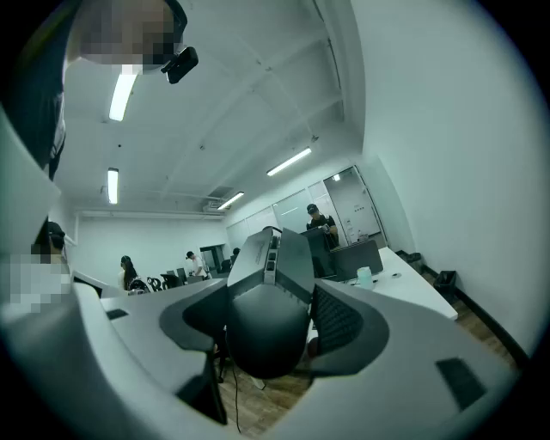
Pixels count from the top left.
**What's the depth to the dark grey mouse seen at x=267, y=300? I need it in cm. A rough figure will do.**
Roughly 7 centimeters from the viewpoint.

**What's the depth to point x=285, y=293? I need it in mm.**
I'd estimate 76 millimeters.

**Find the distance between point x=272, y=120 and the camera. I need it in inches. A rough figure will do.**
It's roughly 95 inches from the lens.

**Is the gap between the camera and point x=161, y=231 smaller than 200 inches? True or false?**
True

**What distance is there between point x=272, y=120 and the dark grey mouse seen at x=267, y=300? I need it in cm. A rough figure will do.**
roughly 319 centimeters

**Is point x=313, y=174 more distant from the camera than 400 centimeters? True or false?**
False

